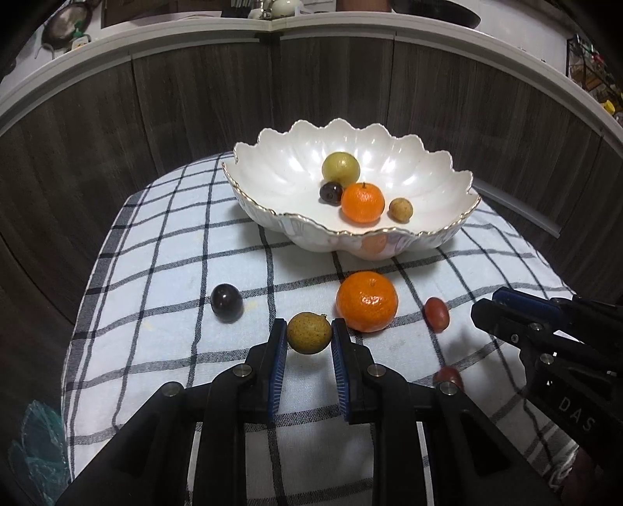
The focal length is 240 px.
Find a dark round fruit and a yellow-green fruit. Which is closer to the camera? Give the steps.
Dark round fruit: at (226, 299), depth ≈ 16.5 cm
Yellow-green fruit: at (308, 332), depth ≈ 10.5 cm
Depths: 10.5 < 16.5
Closer to the camera: yellow-green fruit
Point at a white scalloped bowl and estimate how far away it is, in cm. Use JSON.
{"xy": [275, 176], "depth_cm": 29.8}
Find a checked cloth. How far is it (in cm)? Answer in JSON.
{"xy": [148, 329], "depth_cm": 16.1}
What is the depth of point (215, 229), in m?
0.249
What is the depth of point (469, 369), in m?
0.137
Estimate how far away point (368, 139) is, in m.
0.327
